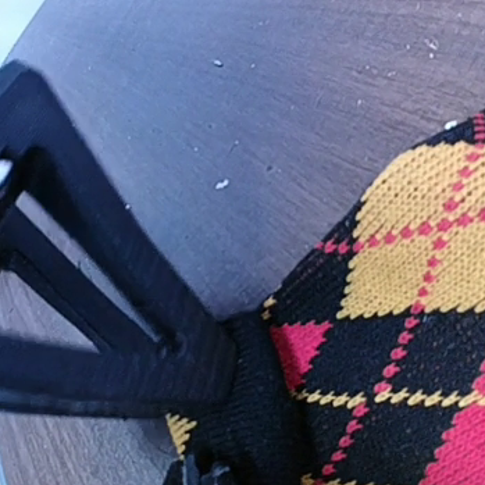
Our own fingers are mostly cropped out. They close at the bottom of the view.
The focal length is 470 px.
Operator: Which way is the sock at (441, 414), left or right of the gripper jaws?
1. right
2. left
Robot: 1
